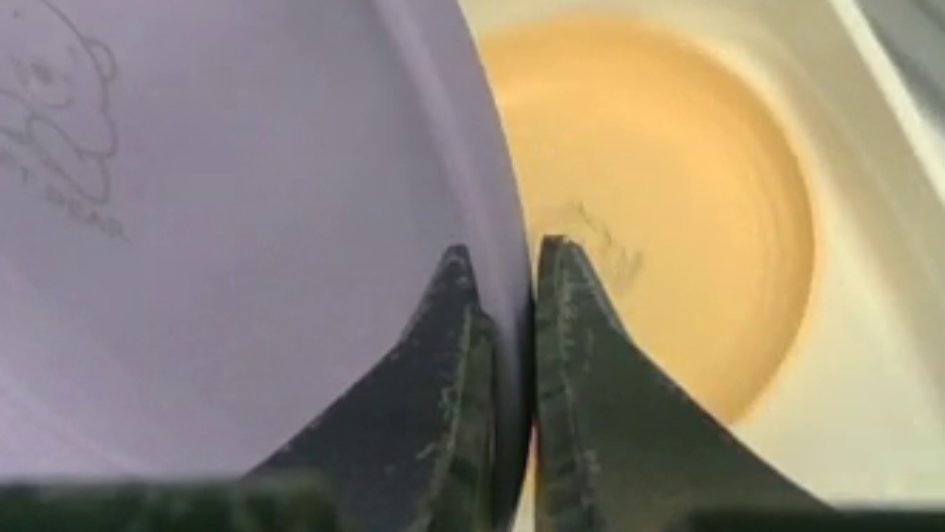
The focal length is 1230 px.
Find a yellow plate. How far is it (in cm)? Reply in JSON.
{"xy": [657, 165], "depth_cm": 52.3}
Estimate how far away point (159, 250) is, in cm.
18.5
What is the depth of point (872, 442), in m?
0.455
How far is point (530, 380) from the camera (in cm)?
9.9
